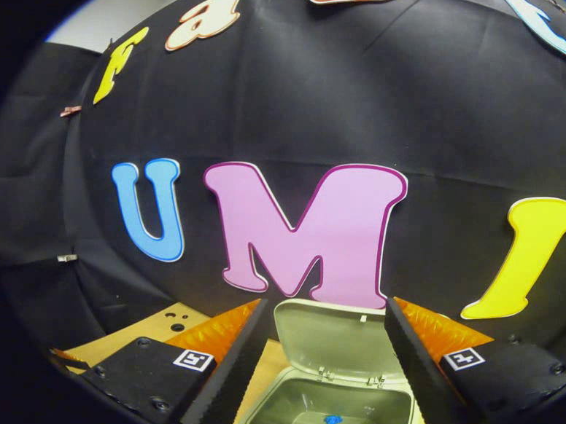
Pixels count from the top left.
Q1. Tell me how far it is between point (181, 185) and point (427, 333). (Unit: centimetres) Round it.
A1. 49 cm

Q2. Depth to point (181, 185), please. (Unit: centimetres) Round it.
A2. 46 cm

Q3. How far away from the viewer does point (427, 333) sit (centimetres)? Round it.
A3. 8 cm

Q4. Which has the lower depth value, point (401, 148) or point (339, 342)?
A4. point (339, 342)

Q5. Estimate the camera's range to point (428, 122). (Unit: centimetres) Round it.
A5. 24 cm

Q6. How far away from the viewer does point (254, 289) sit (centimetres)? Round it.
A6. 48 cm

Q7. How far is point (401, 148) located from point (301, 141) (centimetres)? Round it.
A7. 14 cm

